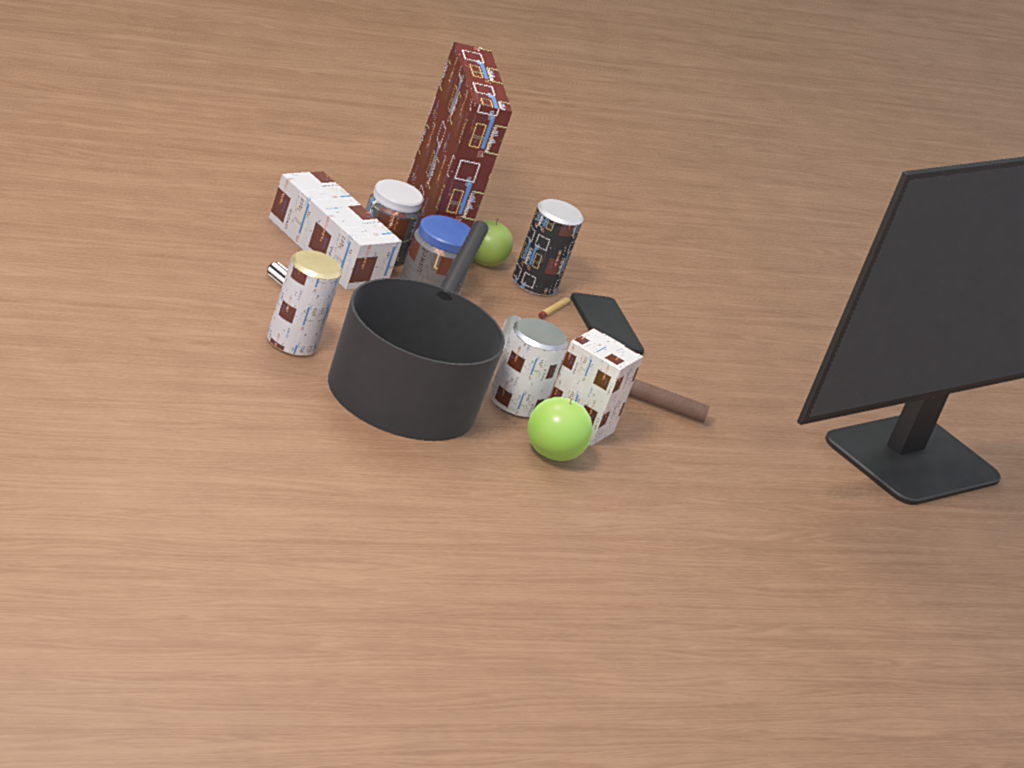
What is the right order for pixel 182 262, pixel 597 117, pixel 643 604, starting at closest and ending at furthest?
pixel 643 604 → pixel 182 262 → pixel 597 117

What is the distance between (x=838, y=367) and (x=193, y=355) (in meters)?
0.81

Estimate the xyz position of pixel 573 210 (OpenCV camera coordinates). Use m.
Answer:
(0.085, -0.238, 4.021)

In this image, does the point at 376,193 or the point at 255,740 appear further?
the point at 376,193

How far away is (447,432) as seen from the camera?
361.8cm

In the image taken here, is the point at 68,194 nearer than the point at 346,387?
No

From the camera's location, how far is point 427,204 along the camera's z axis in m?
4.01

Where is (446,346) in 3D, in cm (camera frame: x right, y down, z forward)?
(-8.4, -4.8, 374.3)

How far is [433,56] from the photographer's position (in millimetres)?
4648

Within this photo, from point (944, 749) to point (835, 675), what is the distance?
156 millimetres

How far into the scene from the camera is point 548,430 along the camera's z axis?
3.62m

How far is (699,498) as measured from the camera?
3.70 m

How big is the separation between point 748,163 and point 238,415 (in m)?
1.41

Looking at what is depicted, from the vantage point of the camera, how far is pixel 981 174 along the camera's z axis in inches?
143.89

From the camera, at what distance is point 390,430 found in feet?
11.80

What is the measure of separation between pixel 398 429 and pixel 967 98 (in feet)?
6.54

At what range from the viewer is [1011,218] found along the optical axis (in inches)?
148.31
